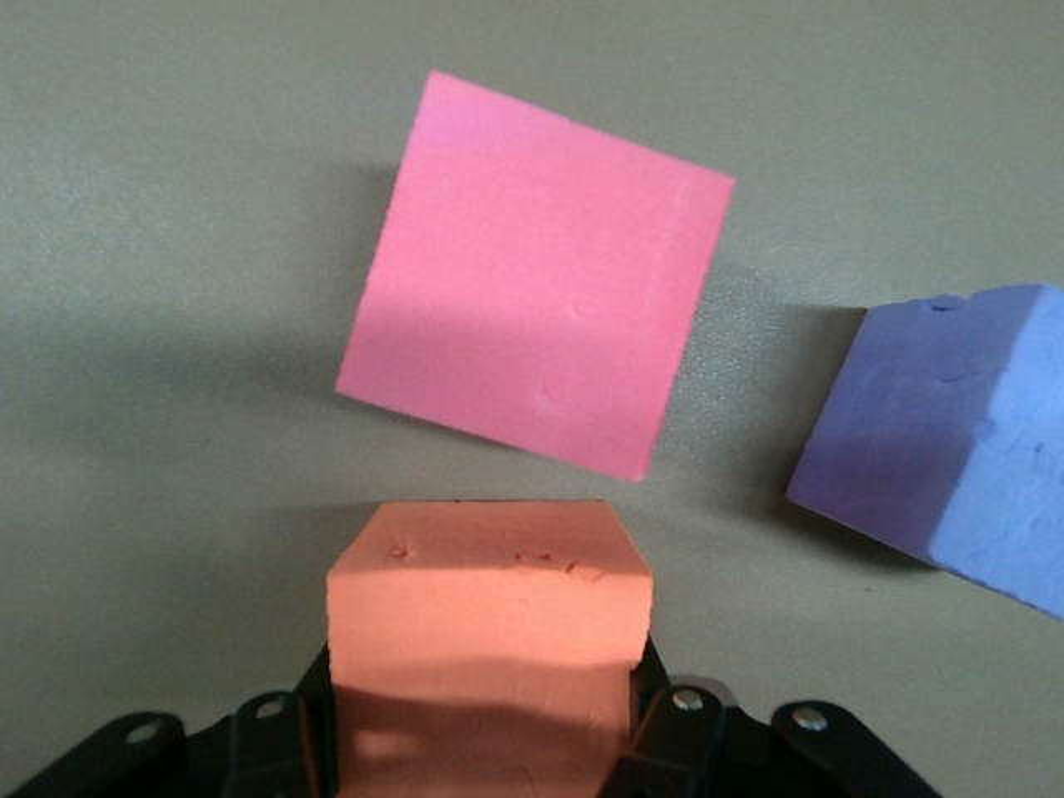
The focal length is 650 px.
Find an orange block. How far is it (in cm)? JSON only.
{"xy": [489, 622], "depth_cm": 12.1}
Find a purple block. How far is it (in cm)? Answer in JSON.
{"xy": [933, 453], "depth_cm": 13.4}
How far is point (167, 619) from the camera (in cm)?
17.2
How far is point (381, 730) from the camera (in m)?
0.12
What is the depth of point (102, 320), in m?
0.17
